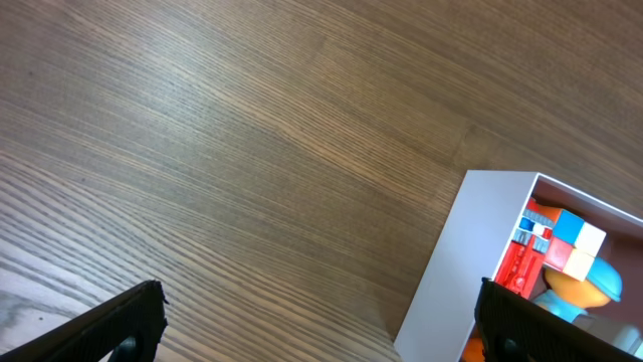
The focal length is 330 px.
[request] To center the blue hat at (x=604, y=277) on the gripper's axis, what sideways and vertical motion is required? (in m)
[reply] 0.257 m to the right, 0.135 m down.
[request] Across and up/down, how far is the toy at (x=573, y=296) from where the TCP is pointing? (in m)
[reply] 0.239 m to the right, 0.160 m down.
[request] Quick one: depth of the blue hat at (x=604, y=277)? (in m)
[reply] Approx. 0.294 m.
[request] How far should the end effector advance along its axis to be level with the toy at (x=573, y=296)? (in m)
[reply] Approx. 0.157 m.
